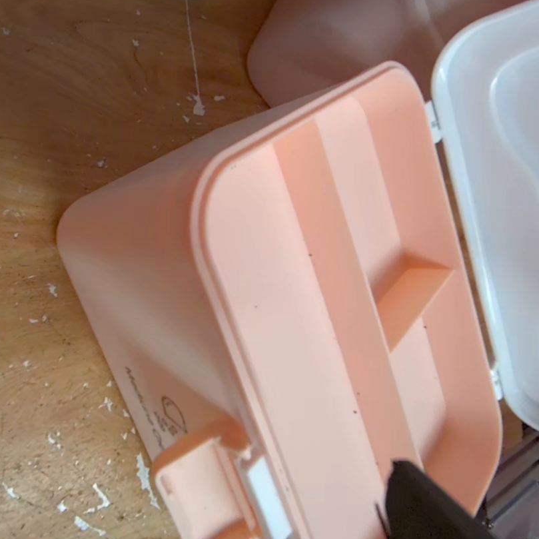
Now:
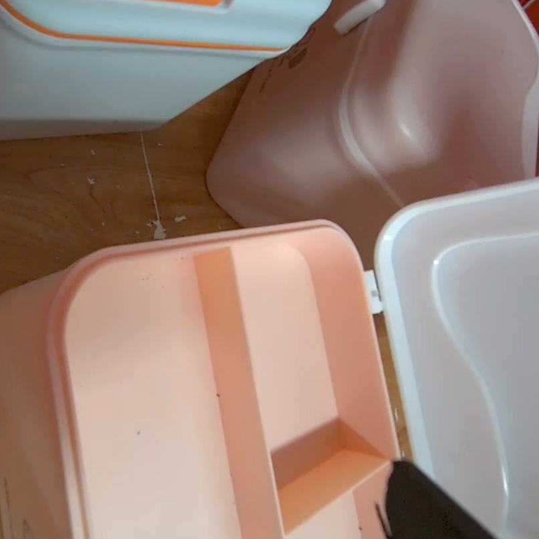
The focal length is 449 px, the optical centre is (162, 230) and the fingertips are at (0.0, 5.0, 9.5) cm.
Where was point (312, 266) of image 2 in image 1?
[370, 121]
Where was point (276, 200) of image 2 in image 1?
[333, 64]
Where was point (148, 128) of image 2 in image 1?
out of view
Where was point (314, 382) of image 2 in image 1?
[381, 218]
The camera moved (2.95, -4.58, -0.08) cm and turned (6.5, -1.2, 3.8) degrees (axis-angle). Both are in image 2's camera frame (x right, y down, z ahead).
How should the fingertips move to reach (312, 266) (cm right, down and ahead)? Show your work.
Match in image 1: (370, 121)
Lens distortion: small, but non-square pixels can throw off triangulation
Estimated depth ≈ 22.3 cm
Right of the camera = (x - centre x) × depth / focal length = (312 - 162) × 22.3 / 449 = 7.4 cm
Down from the camera = (y - centre y) × depth / focal length = (266 - 230) × 22.3 / 449 = 1.8 cm
Offset = (right, down, depth) - fingertips = (7.4, 1.8, 22.3) - (0.0, 5.0, 9.5) = (7.4, -3.2, 12.8) cm
Is that point where the fingertips would close? no
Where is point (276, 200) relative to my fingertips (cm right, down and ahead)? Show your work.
Match in image 1: (333, 64)
Lens distortion: small, but non-square pixels can throw off triangulation
Estimated depth ≈ 29.7 cm
Right of the camera ≈ 7.5 cm
Down from the camera ≈ -1.8 cm
Offset = (right, down, depth) - fingertips = (7.5, -1.8, 29.7) - (0.0, 5.0, 9.5) = (7.5, -6.8, 20.2) cm
Is that point where the fingertips would close? no
